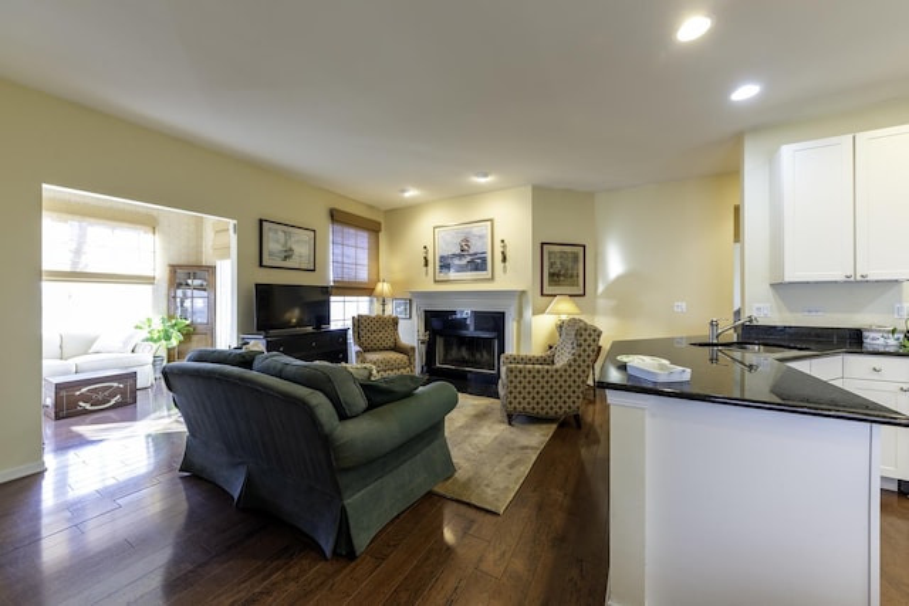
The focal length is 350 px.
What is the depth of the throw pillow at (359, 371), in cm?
206.8
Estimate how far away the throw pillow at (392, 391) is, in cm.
198.5
